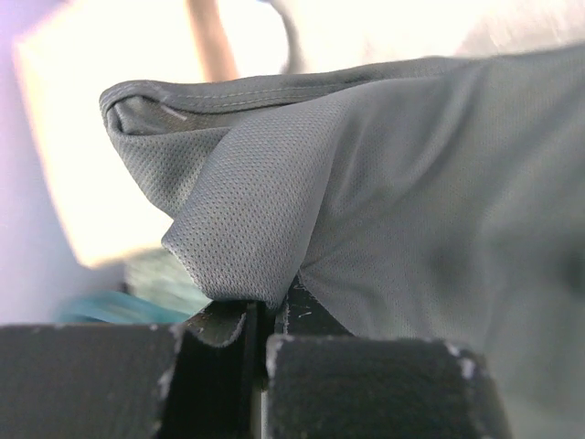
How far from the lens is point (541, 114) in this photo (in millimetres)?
161

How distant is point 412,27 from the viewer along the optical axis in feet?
0.72

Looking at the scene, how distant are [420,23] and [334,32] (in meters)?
0.06

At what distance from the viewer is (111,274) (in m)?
0.43

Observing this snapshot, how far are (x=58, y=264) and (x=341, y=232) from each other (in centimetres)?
37.8

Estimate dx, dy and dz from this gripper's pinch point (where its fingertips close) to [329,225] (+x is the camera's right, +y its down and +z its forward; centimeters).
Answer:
(2.1, -1.6, -0.3)

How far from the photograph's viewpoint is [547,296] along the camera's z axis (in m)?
0.18

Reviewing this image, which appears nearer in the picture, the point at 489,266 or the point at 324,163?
the point at 324,163

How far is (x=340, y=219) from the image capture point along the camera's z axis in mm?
147

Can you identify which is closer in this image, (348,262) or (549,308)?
(348,262)

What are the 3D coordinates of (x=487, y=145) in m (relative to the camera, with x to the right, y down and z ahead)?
(0.092, -0.035, 0.166)

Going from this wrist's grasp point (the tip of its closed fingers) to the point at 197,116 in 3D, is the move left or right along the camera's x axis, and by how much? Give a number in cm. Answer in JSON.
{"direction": "left", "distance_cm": 2.7}

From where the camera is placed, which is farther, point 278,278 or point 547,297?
point 547,297

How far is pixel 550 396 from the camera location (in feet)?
0.60

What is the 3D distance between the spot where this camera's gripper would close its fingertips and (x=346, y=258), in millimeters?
32

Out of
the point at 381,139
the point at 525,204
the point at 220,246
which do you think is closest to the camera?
the point at 220,246

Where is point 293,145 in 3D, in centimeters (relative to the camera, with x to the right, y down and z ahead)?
(0.1, -2.4, 11.1)

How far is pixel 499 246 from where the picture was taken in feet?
0.57

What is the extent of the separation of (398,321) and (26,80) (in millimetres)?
431

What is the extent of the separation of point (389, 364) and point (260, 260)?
0.07m

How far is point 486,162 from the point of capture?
16.7cm

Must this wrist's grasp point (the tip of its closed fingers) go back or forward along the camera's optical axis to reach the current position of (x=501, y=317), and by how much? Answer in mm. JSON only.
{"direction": "forward", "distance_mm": 34}

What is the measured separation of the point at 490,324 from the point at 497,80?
0.12 meters

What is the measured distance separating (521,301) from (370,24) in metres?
0.19

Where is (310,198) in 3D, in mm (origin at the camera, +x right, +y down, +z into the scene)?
(6, -7, 108)

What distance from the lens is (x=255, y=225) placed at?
0.10 metres

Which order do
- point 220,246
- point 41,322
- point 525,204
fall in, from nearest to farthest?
point 220,246 → point 525,204 → point 41,322
